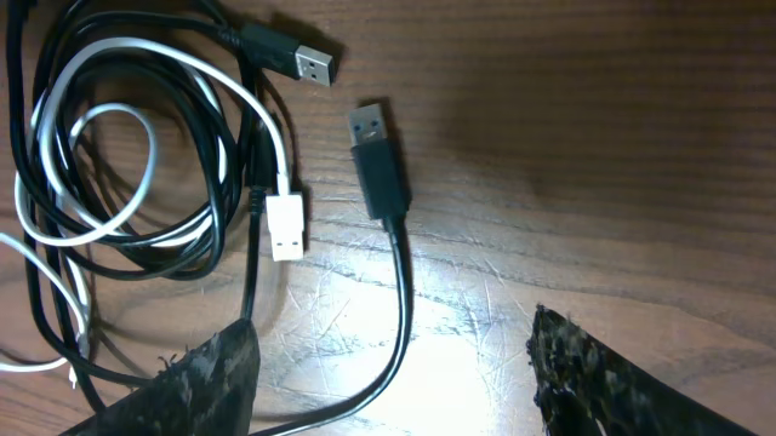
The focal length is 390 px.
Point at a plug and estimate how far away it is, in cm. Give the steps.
Location: (284, 205)
Edges: (268, 228), (303, 225)
Apparent span = sqrt((303 - 268)^2 + (228 - 225)^2) = 35 px
Physical span: about 1.4 cm
Depth = focal length * physical span / apparent span = 390 * 1.4 / 35 = 15.6 cm
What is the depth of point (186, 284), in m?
0.176
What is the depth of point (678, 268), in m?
0.128
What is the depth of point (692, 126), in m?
0.120
